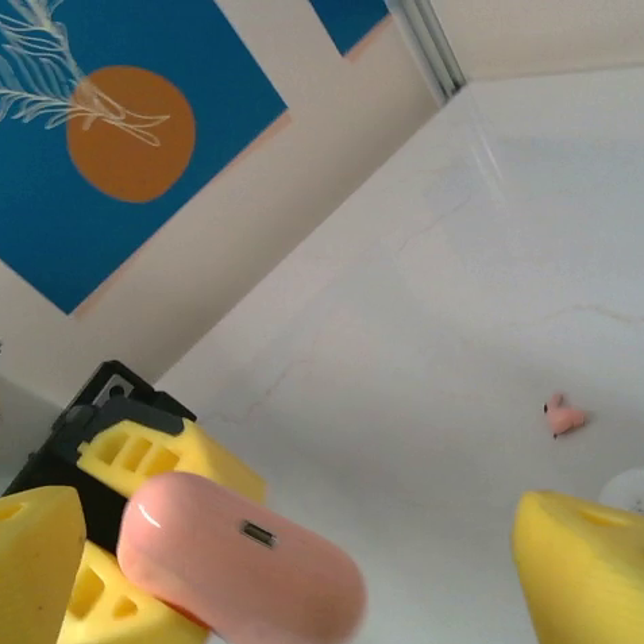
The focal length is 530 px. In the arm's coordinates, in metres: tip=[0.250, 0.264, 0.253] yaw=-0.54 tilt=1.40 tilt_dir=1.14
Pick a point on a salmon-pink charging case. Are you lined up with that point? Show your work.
Salmon-pink charging case: at (209, 552)
Where the gripper would land if it went straight down: below the image
Gap right in the image ≈ -0.029 m
Gap up in the image ≈ 0.005 m
Image right, in the arm's axes = (cos(yaw), sin(yaw)) = (cos(-0.54), sin(-0.54)) = (0.858, -0.514)
Image up, in the arm's axes = (-sin(yaw), cos(yaw)) = (0.514, 0.858)
Move = gap right · image right + gap up · image up = -0.029 · (0.858, -0.514) + 0.005 · (0.514, 0.858) = (-0.022, 0.019) m
Goal = tip + move = (0.250, 0.264) + (-0.022, 0.019) = (0.228, 0.283) m
Length of the move = √((-0.022)² + 0.019²) = 0.029 m
Lined up (within 0.02 m)? 0.029 ≥ 0.02, so no
